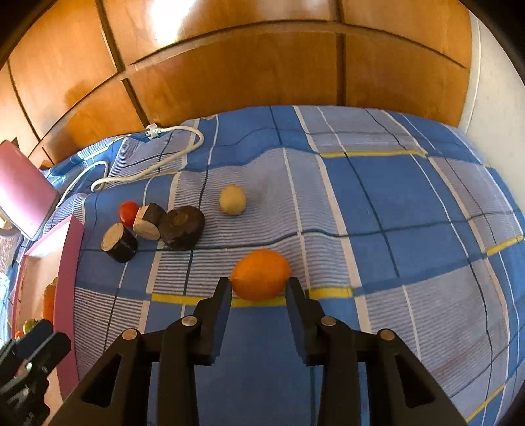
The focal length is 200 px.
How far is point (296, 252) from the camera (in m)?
0.140
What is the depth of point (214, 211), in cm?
18.6
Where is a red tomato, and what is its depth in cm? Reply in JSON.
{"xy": [128, 210], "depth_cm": 18.6}
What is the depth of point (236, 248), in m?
0.161
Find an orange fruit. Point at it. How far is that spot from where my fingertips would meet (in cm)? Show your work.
Where the fingertips would meet: pixel (259, 284), depth ~ 12.9 cm
Orange fruit: pixel (259, 277), depth ~ 11.1 cm
Ahead = object depth - fingertip depth = 11.1 - 12.9 = -1.8 cm
Right of the fingertips ~ 0.0 cm
Down from the fingertips ~ -0.9 cm
Total distance = sqrt(ahead**2 + right**2 + down**2) = sqrt((-1.8)**2 + 0.0**2 + (-0.9)**2) = 2.0 cm
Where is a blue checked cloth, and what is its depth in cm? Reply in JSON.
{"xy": [389, 218], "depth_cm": 15.3}
